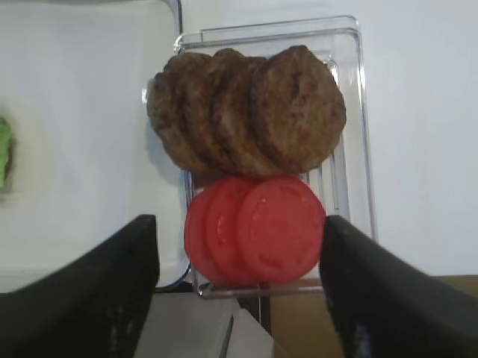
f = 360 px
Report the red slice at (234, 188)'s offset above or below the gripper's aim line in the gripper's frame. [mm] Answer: down: 45mm
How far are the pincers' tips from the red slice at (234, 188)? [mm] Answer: approximately 147mm
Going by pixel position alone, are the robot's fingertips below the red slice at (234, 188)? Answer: yes
